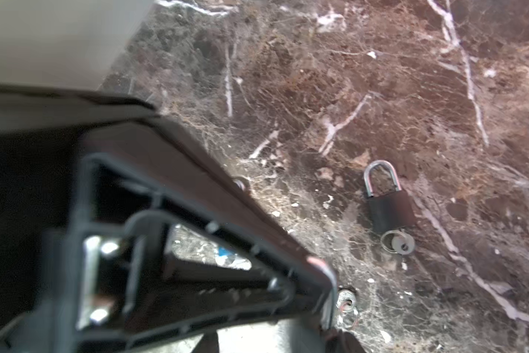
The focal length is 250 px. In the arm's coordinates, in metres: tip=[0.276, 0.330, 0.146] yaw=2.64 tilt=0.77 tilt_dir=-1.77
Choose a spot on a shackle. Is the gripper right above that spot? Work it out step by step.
Shackle: pixel (382, 163)
Going straight down, the gripper lands at: (314, 305)
Offset right in the picture ≈ 0.066 m
Offset up in the picture ≈ 0.113 m
Picture right, in the arm's axes = (cos(yaw), sin(yaw)) = (cos(2.64), sin(2.64)) = (-0.877, 0.481)
Picture up, in the arm's axes = (-sin(yaw), cos(yaw)) = (-0.481, -0.877)
Move = offset right × picture right + offset up × picture up = 0.066 × (-0.877, 0.481) + 0.113 × (-0.481, -0.877) = (-0.112, -0.067) m
Target = tip + move = (0.276, 0.330) + (-0.112, -0.067) = (0.164, 0.263) m
Length of the move = √((-0.112)² + (-0.067)²) = 0.131 m
Lined up (within 0.02 m)? 0.131 ≥ 0.02, so no
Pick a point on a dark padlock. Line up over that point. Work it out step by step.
Dark padlock: pixel (389, 207)
Going straight down, the gripper lands at: (314, 305)
Offset right in the picture ≈ 0.068 m
Offset up in the picture ≈ 0.074 m
Picture right, in the arm's axes = (cos(yaw), sin(yaw)) = (cos(2.64), sin(2.64)) = (-0.877, 0.481)
Picture up, in the arm's axes = (-sin(yaw), cos(yaw)) = (-0.481, -0.877)
Move = offset right × picture right + offset up × picture up = 0.068 × (-0.877, 0.481) + 0.074 × (-0.481, -0.877) = (-0.095, -0.032) m
Target = tip + move = (0.276, 0.330) + (-0.095, -0.032) = (0.181, 0.298) m
Length of the move = √((-0.095)² + (-0.032)²) = 0.100 m
Lined up to begin with (within 0.02 m)? 0.100 ≥ 0.02, so no
